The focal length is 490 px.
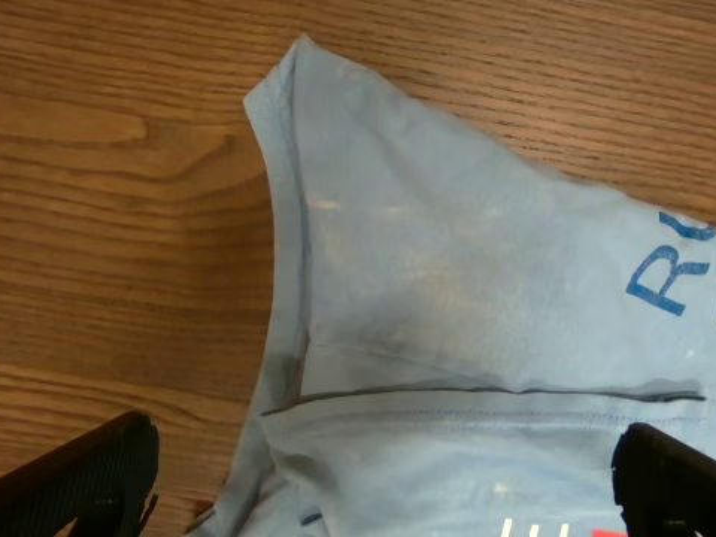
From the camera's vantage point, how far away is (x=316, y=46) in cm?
20.6

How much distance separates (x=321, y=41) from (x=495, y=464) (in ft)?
0.658

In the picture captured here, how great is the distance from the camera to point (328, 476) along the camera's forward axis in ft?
0.749

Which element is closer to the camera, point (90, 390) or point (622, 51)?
point (622, 51)

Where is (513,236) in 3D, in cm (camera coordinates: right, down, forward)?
(6.9, -1.4, 20.9)

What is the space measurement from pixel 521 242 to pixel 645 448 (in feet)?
0.447

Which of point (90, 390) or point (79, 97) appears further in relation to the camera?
point (90, 390)

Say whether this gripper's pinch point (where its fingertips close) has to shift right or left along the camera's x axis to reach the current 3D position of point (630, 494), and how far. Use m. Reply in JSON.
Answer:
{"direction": "right", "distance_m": 0.045}

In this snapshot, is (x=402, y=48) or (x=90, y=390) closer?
(x=402, y=48)

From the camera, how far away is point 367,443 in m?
0.229

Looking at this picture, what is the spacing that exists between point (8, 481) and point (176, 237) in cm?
16.5

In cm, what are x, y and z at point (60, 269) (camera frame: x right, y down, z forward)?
(-13.5, 0.0, 22.9)

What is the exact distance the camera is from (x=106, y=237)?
0.740 feet

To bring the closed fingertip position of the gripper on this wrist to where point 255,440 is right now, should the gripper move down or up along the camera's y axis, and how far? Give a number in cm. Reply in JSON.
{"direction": "down", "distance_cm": 4.9}

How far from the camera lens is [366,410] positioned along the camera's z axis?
0.747ft

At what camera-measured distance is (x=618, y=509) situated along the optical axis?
21.9 centimetres

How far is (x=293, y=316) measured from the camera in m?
0.224

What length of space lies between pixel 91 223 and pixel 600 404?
0.244 meters

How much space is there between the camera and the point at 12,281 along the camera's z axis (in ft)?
0.759

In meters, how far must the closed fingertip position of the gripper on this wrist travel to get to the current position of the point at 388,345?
0.129

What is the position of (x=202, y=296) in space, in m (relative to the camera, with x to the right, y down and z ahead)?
(-0.071, 0.013, 0.227)

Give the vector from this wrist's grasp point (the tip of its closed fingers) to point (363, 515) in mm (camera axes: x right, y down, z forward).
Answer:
(-3, 85, 138)

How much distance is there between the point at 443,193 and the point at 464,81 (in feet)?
0.160

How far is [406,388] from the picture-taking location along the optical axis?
0.743ft

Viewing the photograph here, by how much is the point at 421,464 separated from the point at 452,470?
15mm
